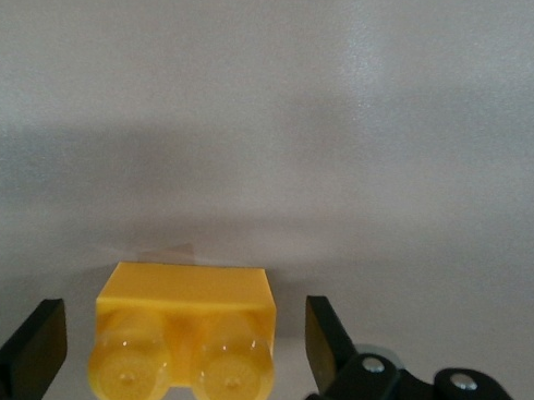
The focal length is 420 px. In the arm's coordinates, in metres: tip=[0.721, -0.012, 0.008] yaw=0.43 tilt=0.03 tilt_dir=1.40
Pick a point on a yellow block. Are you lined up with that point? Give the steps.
Yellow block: pixel (178, 325)
Where the gripper would land: (187, 307)
Offset right in the picture ≈ -0.002 m
Offset up in the picture ≈ 0.001 m
Picture right, in the arm's axes = (cos(yaw), sin(yaw)) = (cos(0.43), sin(0.43)) = (0.909, 0.417)
Picture up, in the arm's axes = (-sin(yaw), cos(yaw)) = (-0.417, 0.909)
Move = offset right * picture right + offset up * picture up = -0.002 * (0.909, 0.417) + 0.001 * (-0.417, 0.909) = (-0.002, 0.000) m
New position = tip + move = (0.721, -0.012) + (-0.002, 0.000) = (0.719, -0.012) m
Length of the move = sqrt((-0.002)^2 + 0.000^2) = 0.002 m
Lined up (within 0.02 m)? 0.002 < 0.02, so yes
